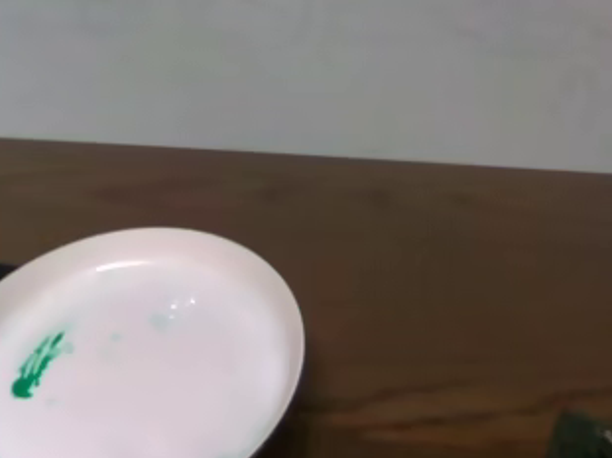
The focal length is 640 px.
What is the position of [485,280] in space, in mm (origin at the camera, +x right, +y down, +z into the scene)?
(119, 35, 454)

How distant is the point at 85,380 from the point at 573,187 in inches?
18.30

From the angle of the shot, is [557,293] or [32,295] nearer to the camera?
[32,295]

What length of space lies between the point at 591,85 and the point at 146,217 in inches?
15.56

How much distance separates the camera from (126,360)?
31.1cm

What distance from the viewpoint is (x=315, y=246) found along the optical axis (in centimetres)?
47.6

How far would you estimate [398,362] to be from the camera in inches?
14.58

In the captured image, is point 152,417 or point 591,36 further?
point 591,36

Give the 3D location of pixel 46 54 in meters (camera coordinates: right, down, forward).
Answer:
(-0.238, -0.161, 0.558)

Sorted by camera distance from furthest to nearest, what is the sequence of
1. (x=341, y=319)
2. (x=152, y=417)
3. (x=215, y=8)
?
(x=215, y=8) → (x=341, y=319) → (x=152, y=417)

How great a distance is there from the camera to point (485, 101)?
58.9 cm

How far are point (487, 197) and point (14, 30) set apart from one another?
1.448 ft

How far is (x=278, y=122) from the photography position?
1.953ft

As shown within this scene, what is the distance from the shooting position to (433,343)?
1.272 feet

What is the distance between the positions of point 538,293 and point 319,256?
0.476 ft

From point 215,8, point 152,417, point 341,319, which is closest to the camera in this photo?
point 152,417

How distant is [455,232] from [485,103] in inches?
5.77

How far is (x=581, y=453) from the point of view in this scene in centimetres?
9.2

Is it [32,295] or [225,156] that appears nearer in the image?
[32,295]

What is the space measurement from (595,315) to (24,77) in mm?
504

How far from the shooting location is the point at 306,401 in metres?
0.34

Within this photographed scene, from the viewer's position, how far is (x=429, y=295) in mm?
431

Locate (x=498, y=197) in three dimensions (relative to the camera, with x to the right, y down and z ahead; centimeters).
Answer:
(16.0, -2.7, 56.8)
